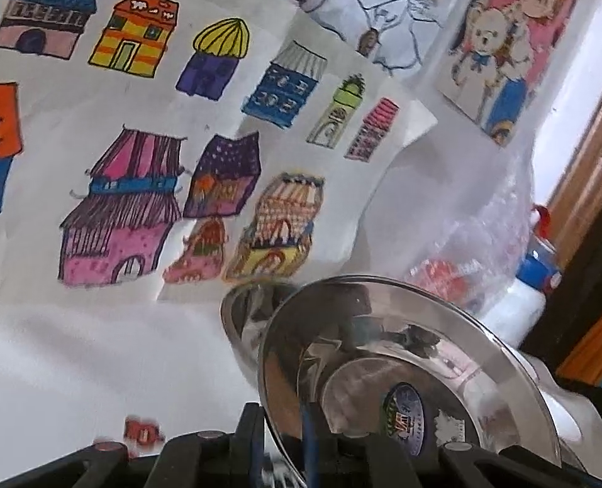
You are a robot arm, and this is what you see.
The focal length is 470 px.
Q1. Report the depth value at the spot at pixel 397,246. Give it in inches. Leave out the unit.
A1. 21.1

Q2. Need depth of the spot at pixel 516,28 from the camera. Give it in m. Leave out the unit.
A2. 0.460

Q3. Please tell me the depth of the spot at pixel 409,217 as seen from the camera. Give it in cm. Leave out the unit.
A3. 52.1

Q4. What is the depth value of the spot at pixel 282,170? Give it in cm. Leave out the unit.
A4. 35.7

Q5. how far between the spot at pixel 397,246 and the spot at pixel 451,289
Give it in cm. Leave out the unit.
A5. 8.2

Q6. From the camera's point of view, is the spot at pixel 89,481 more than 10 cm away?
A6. No.

